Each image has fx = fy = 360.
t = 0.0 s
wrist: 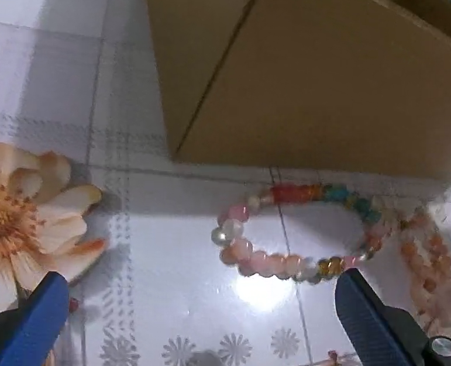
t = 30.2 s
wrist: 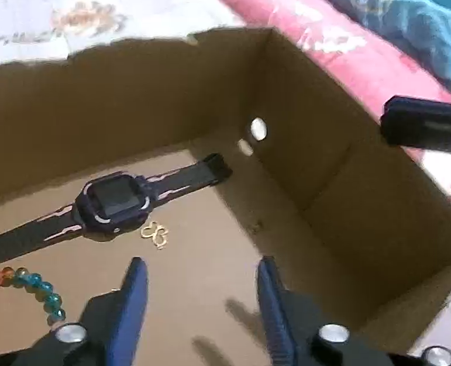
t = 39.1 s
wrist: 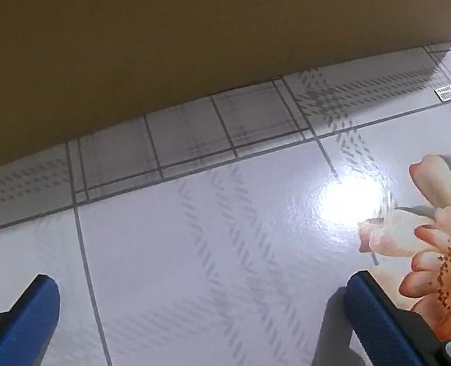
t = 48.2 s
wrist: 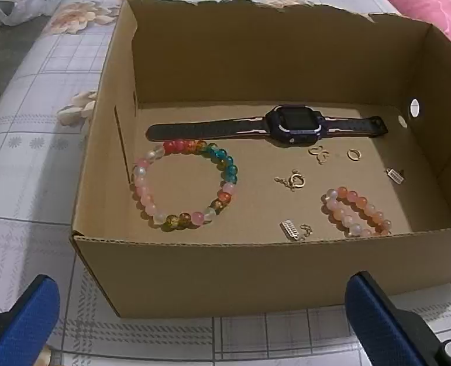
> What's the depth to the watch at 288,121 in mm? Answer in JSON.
{"answer_mm": 316}
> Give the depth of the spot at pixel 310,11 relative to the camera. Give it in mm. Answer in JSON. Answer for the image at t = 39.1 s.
{"answer_mm": 122}
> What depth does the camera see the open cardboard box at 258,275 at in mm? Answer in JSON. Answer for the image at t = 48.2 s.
{"answer_mm": 162}
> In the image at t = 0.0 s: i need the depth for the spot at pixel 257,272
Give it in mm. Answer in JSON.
{"answer_mm": 161}
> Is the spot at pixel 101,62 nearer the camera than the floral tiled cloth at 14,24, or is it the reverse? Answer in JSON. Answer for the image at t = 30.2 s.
{"answer": "spot at pixel 101,62"}
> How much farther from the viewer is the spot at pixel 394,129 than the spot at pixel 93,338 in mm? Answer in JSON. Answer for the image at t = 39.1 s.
{"answer_mm": 43}
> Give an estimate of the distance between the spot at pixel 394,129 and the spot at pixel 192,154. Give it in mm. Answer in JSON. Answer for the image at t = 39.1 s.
{"answer_mm": 90}
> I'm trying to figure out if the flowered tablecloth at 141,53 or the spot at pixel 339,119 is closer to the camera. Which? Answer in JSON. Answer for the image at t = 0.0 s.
{"answer": "spot at pixel 339,119"}
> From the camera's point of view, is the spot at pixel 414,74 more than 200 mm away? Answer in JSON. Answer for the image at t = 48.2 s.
{"answer": true}
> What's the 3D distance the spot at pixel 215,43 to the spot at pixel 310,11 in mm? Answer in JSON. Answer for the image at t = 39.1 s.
{"answer_mm": 39}
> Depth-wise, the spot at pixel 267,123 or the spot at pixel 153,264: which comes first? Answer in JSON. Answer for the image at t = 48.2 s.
{"answer": "spot at pixel 153,264"}
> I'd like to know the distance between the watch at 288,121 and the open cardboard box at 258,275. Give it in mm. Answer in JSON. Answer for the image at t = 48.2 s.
{"answer_mm": 187}
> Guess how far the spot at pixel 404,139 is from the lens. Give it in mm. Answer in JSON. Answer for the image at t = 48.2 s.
{"answer_mm": 339}
